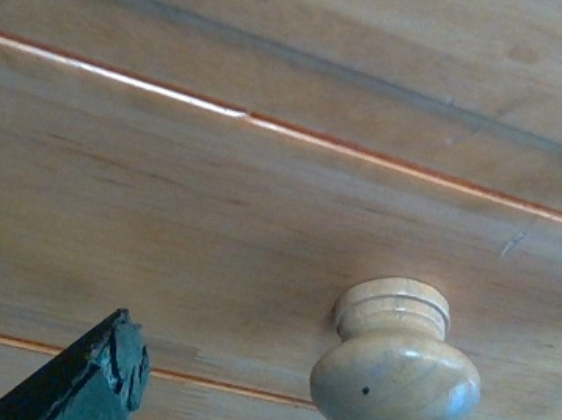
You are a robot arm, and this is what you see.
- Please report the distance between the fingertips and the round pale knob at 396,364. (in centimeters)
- around 1.4 cm
